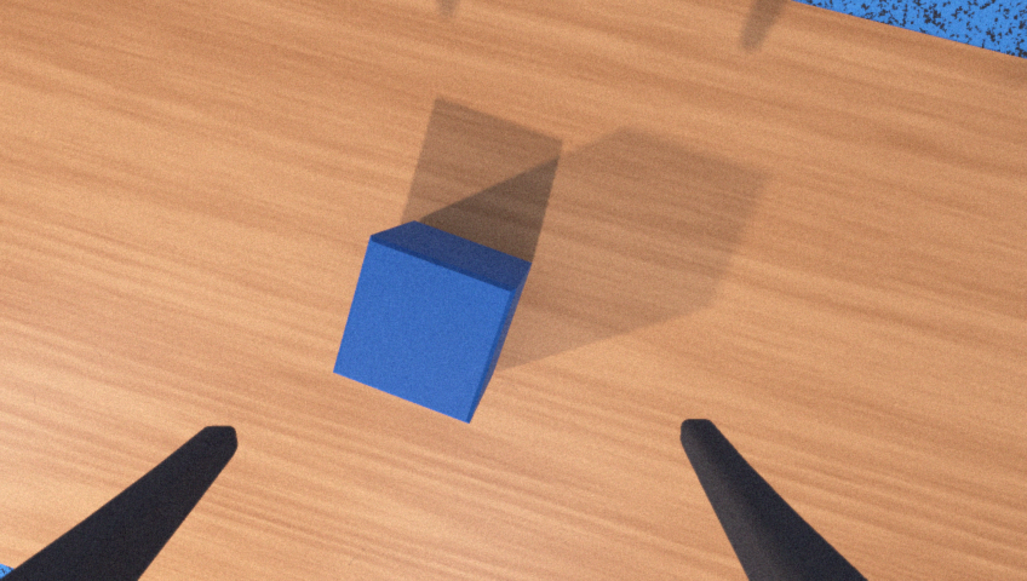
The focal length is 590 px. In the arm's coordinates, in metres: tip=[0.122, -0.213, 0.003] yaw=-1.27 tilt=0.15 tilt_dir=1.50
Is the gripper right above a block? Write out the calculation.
Block: pixel (430, 317)
Where the gripper would land: (519, 312)
Error right in the image ≈ -0.019 m
Error up in the image ≈ 0.008 m
Image right, in the arm's axes = (cos(yaw), sin(yaw)) = (cos(-1.27), sin(-1.27)) = (0.296, -0.955)
Image up, in the arm's axes = (-sin(yaw), cos(yaw)) = (0.955, 0.296)
Move = error right · image right + error up · image up = -0.019 · (0.296, -0.955) + 0.008 · (0.955, 0.296) = (0.002, 0.021) m
New position = tip + move = (0.122, -0.213) + (0.002, 0.021) = (0.124, -0.192) m
Distance to move = √(0.002² + 0.021²) = 0.021 m
Lined up (within 0.02 m)? 0.021 ≥ 0.02, so no
